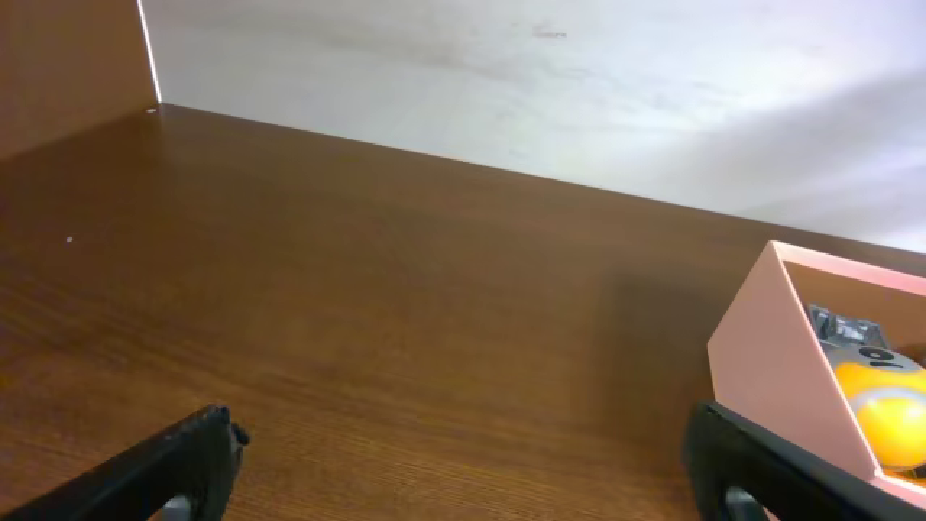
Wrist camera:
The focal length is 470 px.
With 2 inches more along my pointing direction, would I still be short of the ball near column 884, row 408?
Yes
Where does the ball near column 884, row 408 sit laterally compared with the fingertips, in inches? Roughly is fine.
8 inches to the right
